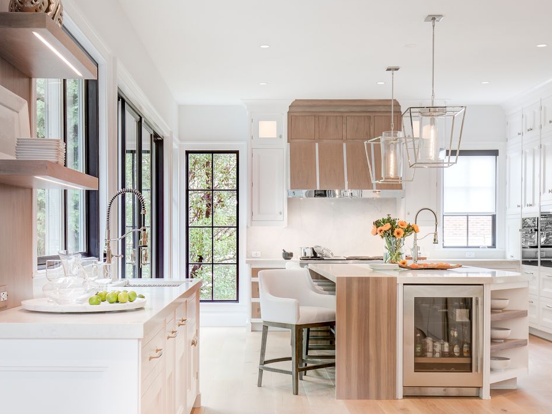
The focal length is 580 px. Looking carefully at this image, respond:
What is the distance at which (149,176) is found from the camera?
5.79m

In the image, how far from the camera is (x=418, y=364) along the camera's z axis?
3924 millimetres

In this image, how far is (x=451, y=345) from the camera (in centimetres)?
393

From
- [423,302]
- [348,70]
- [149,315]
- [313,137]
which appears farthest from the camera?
[313,137]

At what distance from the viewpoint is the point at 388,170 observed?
469 cm

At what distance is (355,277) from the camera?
3.96 metres

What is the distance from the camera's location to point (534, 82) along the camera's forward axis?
6111 mm

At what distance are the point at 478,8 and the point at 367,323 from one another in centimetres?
234

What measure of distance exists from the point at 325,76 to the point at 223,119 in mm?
1839

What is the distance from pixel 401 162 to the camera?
4685mm

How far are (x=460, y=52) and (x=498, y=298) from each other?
7.35ft

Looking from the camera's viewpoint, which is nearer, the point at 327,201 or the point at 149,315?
the point at 149,315

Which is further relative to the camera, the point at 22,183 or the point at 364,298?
the point at 364,298

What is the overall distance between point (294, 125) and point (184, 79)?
153 cm

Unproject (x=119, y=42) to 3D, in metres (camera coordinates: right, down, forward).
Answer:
(-1.07, -1.13, 4.04)

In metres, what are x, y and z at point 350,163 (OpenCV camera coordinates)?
(0.89, -0.52, 6.96)

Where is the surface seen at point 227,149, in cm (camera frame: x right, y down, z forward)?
(-61, -72, 731)

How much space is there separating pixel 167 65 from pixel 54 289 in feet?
12.5

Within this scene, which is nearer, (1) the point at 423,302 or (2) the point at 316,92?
(1) the point at 423,302

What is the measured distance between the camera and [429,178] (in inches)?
278

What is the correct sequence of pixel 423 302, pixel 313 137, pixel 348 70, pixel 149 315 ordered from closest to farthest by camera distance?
pixel 149 315 < pixel 423 302 < pixel 348 70 < pixel 313 137

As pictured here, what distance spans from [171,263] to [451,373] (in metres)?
3.52

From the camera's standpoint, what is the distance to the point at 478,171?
723 centimetres
